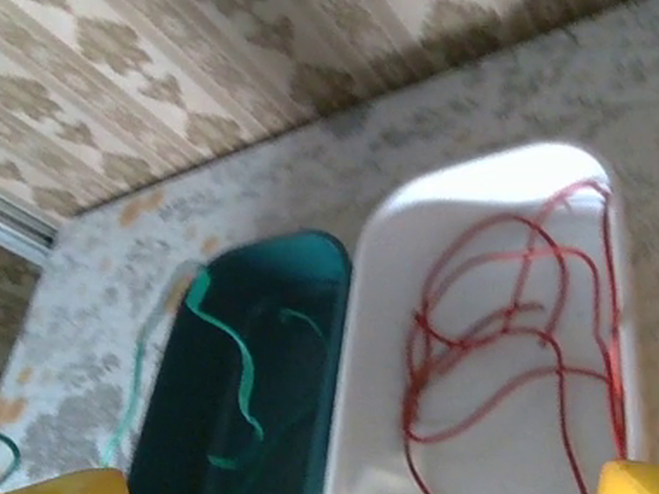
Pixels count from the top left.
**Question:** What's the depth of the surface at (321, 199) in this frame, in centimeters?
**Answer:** 58.3 cm

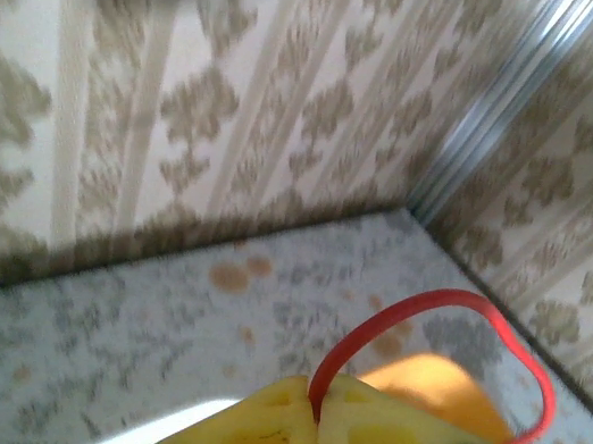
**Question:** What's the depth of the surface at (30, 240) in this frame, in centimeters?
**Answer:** 35.4 cm

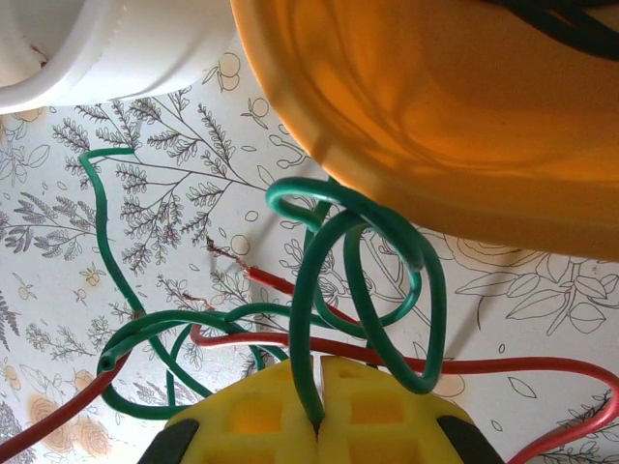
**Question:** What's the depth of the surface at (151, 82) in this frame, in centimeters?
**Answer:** 12.8 cm

